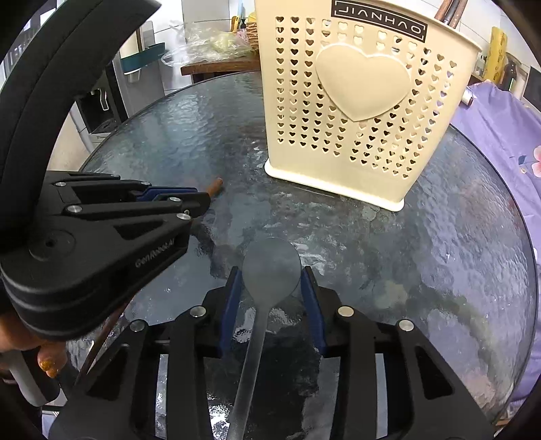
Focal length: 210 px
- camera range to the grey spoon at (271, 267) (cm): 13.3
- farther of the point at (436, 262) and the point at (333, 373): point at (436, 262)
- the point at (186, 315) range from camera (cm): 7.3
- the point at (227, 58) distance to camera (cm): 56.1
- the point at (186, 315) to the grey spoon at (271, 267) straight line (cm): 6.9
